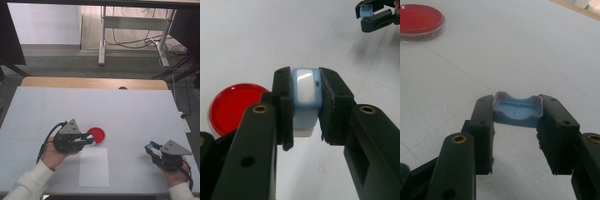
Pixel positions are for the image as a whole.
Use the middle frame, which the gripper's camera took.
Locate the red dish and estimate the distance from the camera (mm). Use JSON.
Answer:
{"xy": [233, 107], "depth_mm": 206}

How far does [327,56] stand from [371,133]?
246mm

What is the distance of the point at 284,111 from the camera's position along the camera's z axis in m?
0.084

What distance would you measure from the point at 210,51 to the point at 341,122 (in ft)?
0.842

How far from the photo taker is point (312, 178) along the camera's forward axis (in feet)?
0.602

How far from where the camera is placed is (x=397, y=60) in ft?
1.024

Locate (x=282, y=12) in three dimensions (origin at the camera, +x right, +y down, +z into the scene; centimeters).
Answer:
(-3.4, -17.5, 35.8)

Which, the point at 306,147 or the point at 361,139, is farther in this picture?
the point at 306,147

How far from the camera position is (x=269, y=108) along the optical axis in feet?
0.259

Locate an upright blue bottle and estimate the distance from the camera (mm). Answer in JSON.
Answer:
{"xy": [305, 97], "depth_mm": 98}

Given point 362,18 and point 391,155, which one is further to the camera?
point 362,18

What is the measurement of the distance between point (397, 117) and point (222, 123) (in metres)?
0.217

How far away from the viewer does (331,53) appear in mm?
301

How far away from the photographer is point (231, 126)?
0.628 ft

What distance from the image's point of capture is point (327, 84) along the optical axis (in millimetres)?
94

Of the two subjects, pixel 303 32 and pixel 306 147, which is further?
pixel 303 32

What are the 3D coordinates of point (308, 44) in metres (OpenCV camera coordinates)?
(0.013, -0.094, 0.307)

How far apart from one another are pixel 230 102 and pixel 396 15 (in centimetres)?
24.3

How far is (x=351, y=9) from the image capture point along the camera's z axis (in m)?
0.392
